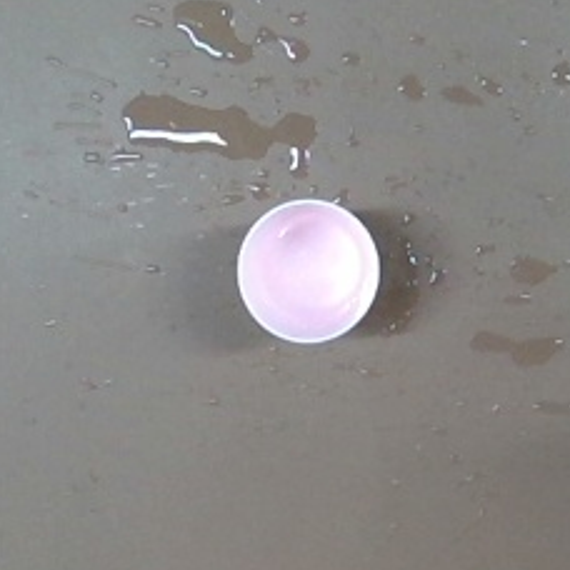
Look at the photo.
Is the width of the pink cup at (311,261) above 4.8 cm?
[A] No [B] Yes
B
